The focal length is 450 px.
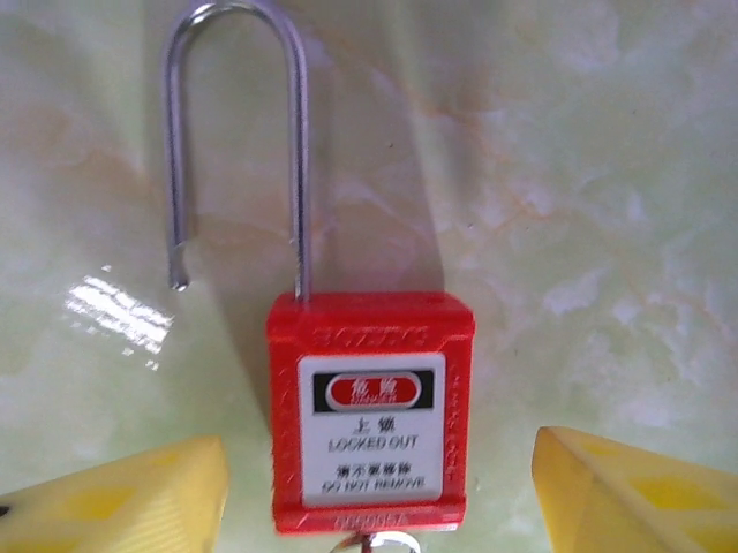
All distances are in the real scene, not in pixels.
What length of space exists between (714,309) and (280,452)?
0.107m

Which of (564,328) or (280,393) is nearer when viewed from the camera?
(280,393)

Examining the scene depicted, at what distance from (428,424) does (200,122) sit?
0.247 ft

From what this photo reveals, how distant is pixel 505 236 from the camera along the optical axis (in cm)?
10.1

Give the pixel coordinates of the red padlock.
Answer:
(370, 427)

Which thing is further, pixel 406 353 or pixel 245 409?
pixel 245 409

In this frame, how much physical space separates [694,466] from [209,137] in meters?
0.106

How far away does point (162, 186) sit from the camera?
0.304 ft

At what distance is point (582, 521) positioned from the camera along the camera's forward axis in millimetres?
74

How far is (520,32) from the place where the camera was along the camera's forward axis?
0.306 feet

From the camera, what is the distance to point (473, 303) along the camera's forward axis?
10.3 cm

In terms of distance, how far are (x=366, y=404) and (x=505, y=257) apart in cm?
4.6

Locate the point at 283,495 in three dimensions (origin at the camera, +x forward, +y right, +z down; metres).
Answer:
(0.086, -0.017, 0.042)

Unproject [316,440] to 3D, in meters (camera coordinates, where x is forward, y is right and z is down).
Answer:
(0.084, -0.010, 0.031)

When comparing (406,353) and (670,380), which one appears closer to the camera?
(406,353)

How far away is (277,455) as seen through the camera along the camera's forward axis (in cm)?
8.5

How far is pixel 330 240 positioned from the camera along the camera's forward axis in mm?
98

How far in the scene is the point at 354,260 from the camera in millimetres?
99
